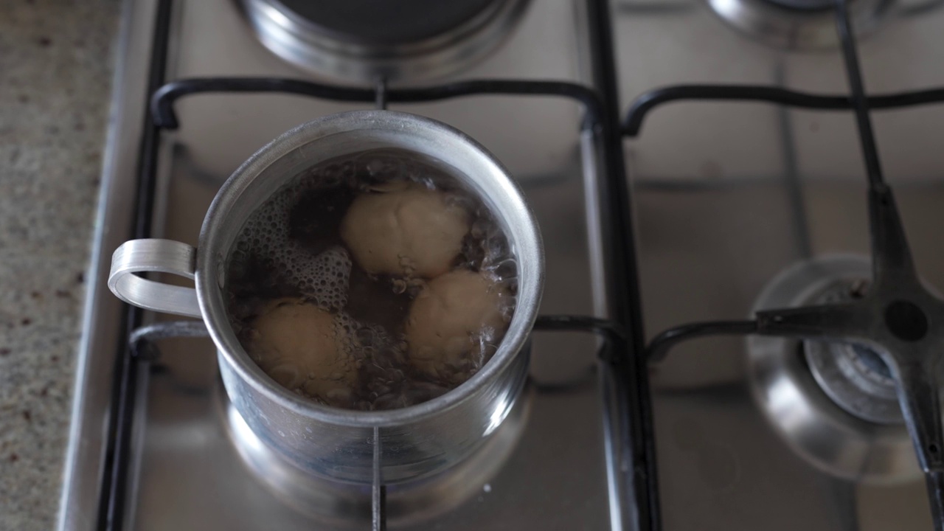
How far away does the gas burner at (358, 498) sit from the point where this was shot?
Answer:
Approx. 52.1 centimetres.
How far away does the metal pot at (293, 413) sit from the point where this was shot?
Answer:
Approx. 44.9 centimetres.
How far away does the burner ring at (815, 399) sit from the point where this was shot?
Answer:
Approx. 54.5 centimetres.
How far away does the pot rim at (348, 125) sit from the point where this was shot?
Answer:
Approx. 46.8 centimetres.
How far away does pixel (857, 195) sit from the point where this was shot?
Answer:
Approx. 59.2 centimetres.
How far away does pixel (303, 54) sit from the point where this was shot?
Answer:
Approx. 60.0 centimetres.
